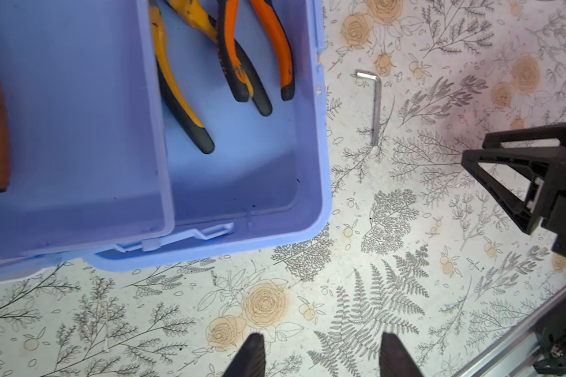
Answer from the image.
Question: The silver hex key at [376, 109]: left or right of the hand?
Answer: right

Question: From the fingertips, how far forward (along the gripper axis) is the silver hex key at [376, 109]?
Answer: 22.4 cm

